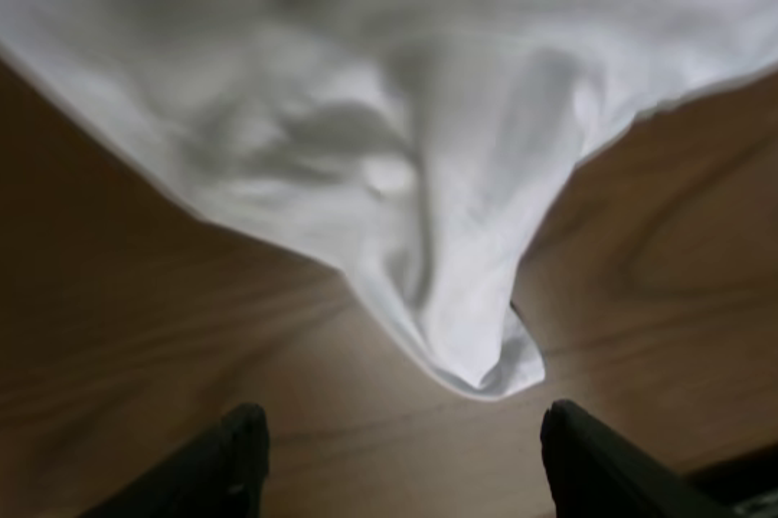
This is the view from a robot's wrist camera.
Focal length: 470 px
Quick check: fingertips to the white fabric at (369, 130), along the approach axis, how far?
4.1 in

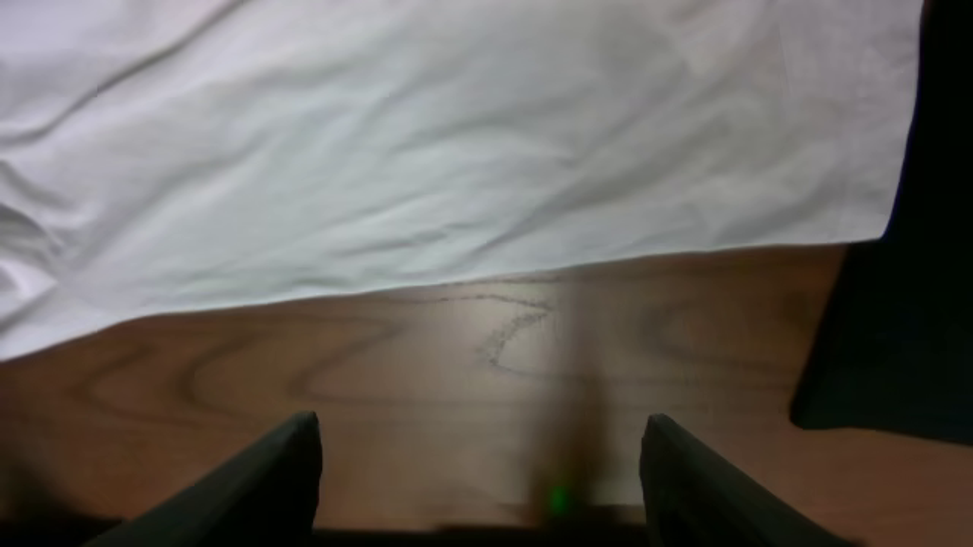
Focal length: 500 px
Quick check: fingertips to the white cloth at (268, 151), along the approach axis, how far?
7.6 in

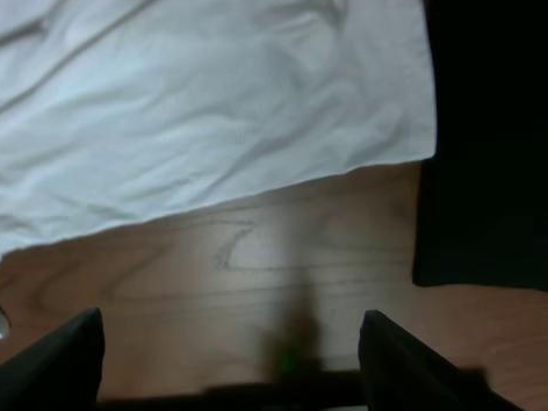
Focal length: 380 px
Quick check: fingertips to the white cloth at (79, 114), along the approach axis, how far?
10.6 in

